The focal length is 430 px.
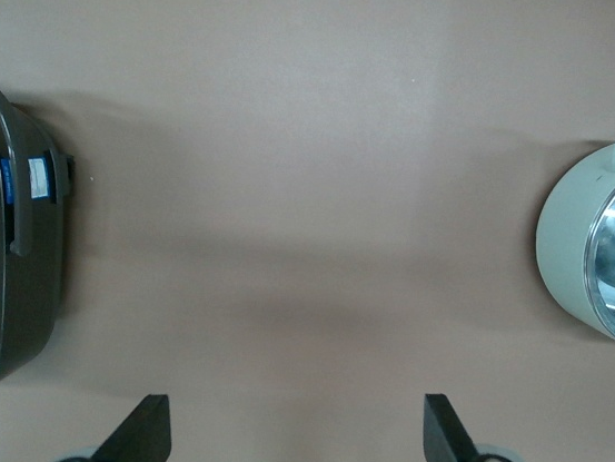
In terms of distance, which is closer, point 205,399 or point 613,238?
point 613,238

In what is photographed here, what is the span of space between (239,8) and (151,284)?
37.9 cm

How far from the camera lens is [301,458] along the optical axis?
25.00 inches

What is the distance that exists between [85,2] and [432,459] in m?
0.631

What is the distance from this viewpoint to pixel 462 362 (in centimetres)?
59.9

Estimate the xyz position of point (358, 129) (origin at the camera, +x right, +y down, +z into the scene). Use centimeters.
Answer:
(6.6, -13.0, 55.5)

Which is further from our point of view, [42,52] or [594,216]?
[42,52]

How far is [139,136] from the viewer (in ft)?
1.876

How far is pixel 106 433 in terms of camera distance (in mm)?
645

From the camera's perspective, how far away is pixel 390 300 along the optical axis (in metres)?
0.590

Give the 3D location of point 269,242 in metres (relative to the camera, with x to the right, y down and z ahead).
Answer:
(-0.050, 0.015, 0.585)

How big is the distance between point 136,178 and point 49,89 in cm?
15.4

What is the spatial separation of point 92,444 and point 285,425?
29.3 centimetres

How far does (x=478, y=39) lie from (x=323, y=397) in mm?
524

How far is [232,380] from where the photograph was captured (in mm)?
621

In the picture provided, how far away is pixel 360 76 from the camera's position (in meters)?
0.545

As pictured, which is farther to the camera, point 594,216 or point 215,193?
point 215,193

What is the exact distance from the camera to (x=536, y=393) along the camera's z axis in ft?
1.970

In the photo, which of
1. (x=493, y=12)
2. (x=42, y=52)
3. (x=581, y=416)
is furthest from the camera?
(x=581, y=416)

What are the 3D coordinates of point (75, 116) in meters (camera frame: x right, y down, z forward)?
(-0.301, -0.149, 0.572)

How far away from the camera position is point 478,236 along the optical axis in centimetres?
56.9

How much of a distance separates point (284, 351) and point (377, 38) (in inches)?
17.07

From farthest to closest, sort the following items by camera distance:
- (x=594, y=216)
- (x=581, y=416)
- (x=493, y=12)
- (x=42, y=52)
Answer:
(x=581, y=416), (x=42, y=52), (x=493, y=12), (x=594, y=216)
